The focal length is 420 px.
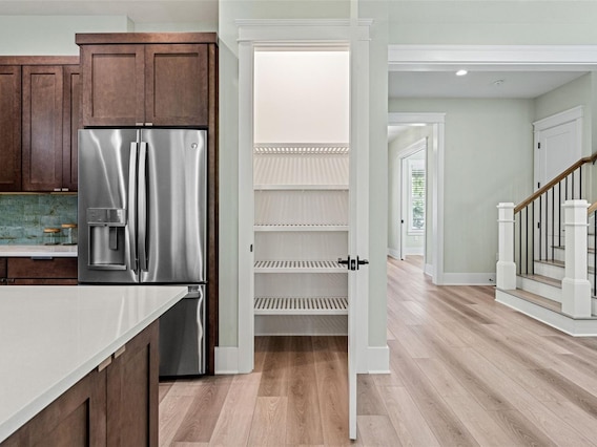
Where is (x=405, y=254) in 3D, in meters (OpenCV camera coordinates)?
(2.68, 0.78, 10.50)

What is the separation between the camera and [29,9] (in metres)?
3.74

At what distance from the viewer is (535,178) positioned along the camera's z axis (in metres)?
6.55

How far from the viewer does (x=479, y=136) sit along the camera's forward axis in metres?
6.64

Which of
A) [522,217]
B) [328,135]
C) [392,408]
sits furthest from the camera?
[522,217]

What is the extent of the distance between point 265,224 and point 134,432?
261 cm

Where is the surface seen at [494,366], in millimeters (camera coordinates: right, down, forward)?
(1484, 1087, 3168)

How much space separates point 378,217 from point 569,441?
1684mm

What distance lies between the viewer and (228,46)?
9.95 ft

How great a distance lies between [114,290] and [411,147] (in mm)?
7755

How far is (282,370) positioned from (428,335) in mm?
1613

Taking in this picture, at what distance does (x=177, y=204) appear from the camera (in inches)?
113

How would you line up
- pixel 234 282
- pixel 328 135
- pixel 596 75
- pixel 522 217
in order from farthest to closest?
pixel 522 217 → pixel 596 75 → pixel 328 135 → pixel 234 282

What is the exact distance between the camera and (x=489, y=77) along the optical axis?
5.59 metres

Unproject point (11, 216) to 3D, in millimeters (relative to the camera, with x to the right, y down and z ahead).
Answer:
(-2617, -62, 3762)

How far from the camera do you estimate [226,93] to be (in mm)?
3028

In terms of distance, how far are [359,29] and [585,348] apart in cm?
324

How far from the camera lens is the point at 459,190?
667 centimetres

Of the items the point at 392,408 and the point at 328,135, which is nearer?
the point at 392,408

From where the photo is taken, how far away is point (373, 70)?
3016 millimetres

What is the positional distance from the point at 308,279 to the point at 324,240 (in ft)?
1.29

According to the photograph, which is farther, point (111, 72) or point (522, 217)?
point (522, 217)
